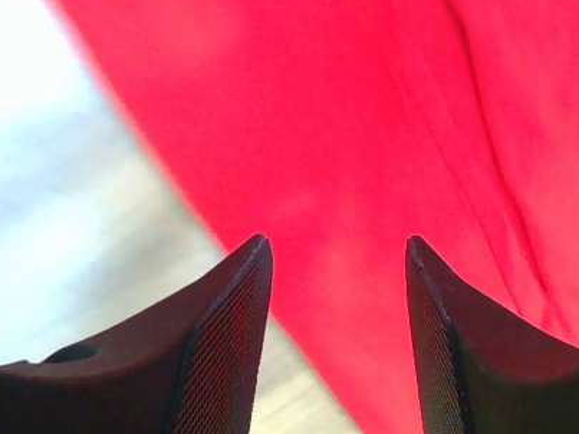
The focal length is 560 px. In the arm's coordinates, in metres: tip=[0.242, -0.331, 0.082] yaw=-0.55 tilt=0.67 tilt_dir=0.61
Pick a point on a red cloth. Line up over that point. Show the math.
Red cloth: at (461, 36)
Spot straight below the gripper: (288, 183)
Gap right in the image ≈ 0.066 m
Gap up in the image ≈ 0.052 m
Image right, in the arm's axes = (cos(yaw), sin(yaw)) = (cos(-0.55), sin(-0.55)) = (0.853, -0.523)
Image up, in the arm's axes = (-sin(yaw), cos(yaw)) = (0.523, 0.853)
Move = gap right · image right + gap up · image up = 0.066 · (0.853, -0.523) + 0.052 · (0.523, 0.853) = (0.083, 0.010) m
Goal = tip + move = (0.242, -0.331) + (0.083, 0.010) = (0.325, -0.321) m
Distance to move = √(0.083² + 0.010²) = 0.084 m
Lined up already (within 0.02 m)? 0.084 ≥ 0.02, so no
